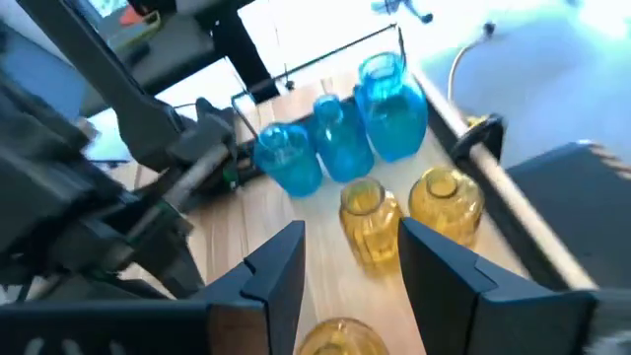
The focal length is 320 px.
**Is the amber vase at (371, 215) more than 10 cm in width? Answer yes or no.**
no

